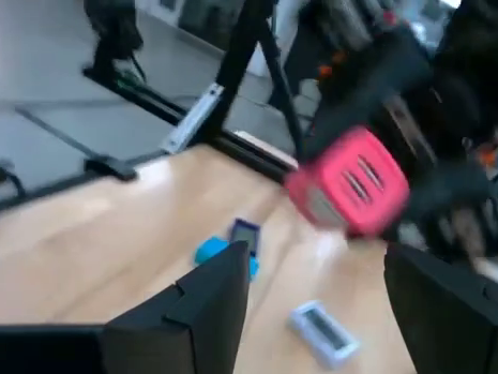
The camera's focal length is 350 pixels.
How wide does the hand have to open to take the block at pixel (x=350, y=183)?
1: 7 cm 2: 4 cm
2
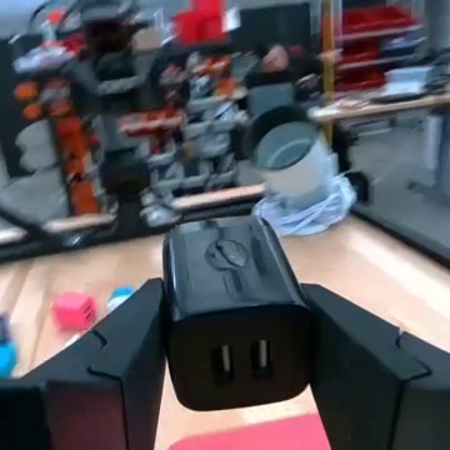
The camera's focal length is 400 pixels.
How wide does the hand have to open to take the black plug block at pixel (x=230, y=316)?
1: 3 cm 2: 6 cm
1
